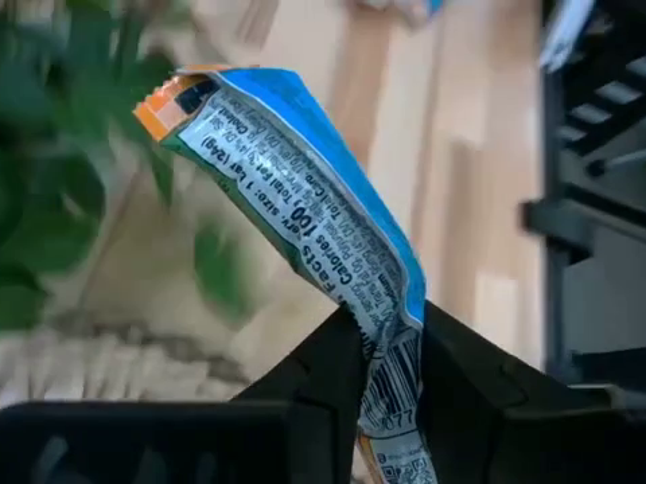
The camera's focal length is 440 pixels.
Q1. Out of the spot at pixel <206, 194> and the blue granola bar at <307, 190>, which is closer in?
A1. blue granola bar at <307, 190>

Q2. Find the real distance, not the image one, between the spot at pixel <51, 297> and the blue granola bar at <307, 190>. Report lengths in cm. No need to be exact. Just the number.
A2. 18

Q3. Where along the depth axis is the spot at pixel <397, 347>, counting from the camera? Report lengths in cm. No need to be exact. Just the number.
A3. 9

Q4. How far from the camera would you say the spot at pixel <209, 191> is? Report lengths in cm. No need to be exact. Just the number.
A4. 26

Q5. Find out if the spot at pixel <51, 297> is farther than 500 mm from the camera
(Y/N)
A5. N

